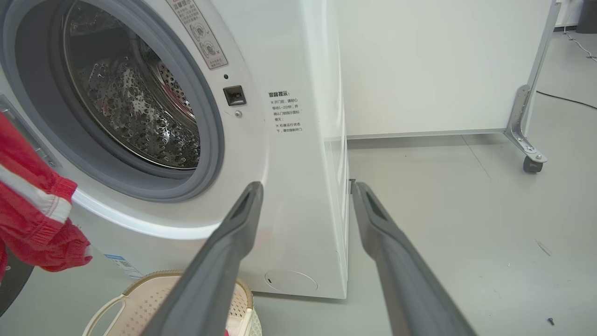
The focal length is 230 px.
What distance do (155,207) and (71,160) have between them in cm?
14.9

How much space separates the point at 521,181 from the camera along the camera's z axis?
2.159ft

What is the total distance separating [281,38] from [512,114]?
2.966 ft

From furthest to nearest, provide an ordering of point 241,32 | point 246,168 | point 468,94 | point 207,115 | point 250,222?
point 468,94, point 246,168, point 207,115, point 241,32, point 250,222

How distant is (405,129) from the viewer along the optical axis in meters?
0.84

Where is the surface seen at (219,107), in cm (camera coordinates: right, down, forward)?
(-8.8, -6.8, 25.9)

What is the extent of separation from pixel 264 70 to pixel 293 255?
29.4cm

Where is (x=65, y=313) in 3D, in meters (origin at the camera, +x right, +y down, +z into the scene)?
(-0.597, 0.375, 0.552)

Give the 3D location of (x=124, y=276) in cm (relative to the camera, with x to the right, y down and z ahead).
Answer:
(-47.5, 29.8, 61.3)

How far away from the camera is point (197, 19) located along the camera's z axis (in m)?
0.21

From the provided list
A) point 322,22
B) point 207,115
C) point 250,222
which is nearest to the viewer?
point 250,222

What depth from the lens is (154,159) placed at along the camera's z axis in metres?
0.45

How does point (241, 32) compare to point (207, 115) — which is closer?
point (241, 32)

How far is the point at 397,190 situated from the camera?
0.72 m

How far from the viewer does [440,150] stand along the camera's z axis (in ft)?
2.75

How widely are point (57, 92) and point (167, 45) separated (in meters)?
0.27

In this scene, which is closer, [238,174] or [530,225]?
[238,174]

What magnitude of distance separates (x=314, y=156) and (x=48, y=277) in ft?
3.06

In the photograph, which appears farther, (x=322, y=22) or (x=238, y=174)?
(x=238, y=174)

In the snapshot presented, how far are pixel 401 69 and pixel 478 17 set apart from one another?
0.730 ft

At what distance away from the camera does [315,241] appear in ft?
1.14

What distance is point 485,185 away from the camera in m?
0.67

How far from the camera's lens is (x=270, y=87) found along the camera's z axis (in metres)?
0.22
